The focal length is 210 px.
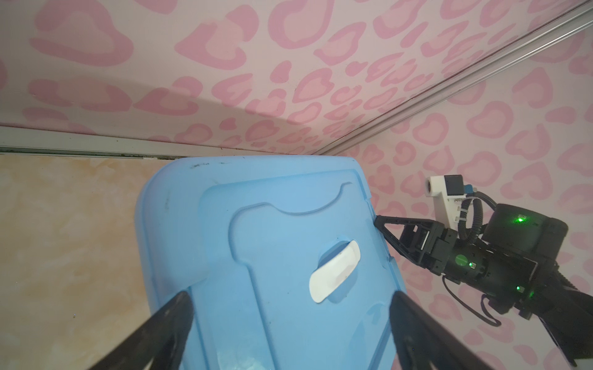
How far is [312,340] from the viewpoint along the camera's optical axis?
17.1cm

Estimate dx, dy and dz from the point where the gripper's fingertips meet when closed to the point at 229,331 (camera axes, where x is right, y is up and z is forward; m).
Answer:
(-0.035, -0.032, 0.031)

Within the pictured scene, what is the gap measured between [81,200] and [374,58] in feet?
1.361

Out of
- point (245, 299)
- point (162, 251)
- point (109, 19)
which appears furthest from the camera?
point (109, 19)

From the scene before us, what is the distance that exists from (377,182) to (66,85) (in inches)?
24.26

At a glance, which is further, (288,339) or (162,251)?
(288,339)

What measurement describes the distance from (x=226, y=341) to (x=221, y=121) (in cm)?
28.9

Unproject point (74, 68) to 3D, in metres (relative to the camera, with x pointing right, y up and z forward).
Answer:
(-0.191, 0.097, 0.184)

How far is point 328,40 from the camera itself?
0.254 m

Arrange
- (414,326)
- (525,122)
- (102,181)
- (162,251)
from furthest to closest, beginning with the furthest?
(525,122), (102,181), (162,251), (414,326)

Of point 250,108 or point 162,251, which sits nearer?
point 162,251

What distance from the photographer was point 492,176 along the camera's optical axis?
17.57 inches

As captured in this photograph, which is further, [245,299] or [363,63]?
[363,63]

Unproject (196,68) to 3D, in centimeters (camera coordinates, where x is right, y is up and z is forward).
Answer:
(-10.1, 11.9, 22.7)

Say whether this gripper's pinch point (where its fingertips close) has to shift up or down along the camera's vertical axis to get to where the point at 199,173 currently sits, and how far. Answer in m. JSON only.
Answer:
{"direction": "up", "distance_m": 0.058}

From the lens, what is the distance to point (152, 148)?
309 millimetres

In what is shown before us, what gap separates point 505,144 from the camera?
16.99 inches

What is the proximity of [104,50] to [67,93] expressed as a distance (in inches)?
2.64

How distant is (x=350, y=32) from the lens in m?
0.253

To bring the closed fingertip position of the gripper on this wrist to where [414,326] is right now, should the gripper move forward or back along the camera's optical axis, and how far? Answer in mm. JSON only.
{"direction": "back", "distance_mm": 19}

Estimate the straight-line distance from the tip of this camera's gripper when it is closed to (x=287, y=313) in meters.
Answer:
0.079

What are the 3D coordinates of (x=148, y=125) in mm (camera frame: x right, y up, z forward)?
(-193, 76, 286)

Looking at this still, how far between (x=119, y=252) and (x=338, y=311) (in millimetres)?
245

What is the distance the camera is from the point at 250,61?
0.798 feet

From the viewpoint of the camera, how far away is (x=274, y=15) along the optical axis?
0.660ft

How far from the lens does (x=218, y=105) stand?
0.974ft

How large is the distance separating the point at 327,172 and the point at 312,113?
176 mm
